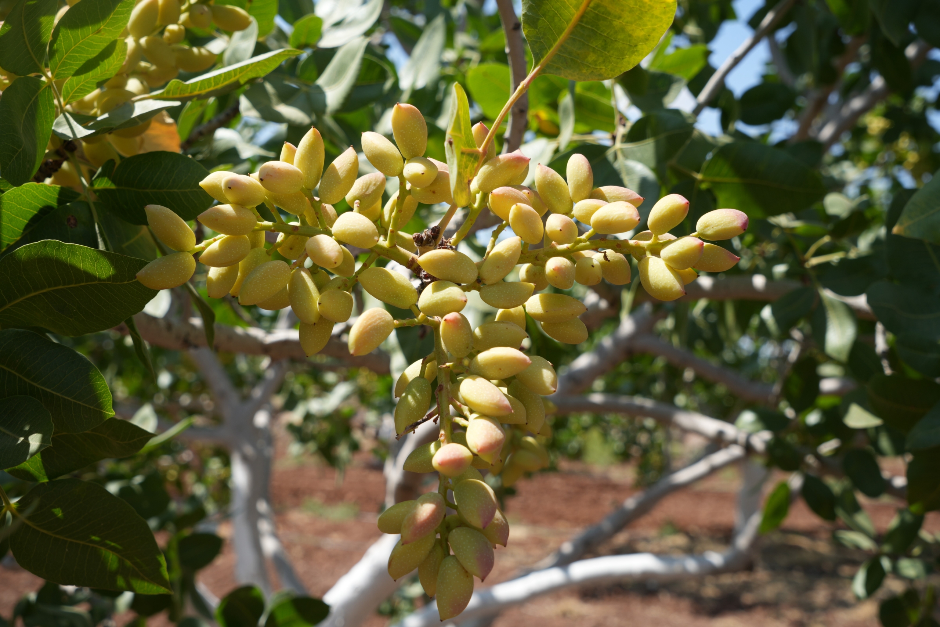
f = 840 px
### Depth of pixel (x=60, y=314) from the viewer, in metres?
About 0.353 m from the camera.

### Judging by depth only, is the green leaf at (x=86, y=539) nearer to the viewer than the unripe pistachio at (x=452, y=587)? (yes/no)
no

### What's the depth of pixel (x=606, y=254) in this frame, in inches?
Close to 13.4 in.

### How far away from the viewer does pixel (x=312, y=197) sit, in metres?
0.341 m.

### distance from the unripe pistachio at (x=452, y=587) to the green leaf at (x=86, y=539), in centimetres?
Roughly 17.9 cm in a straight line.

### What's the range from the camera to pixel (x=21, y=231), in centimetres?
Looks like 37.7 cm.

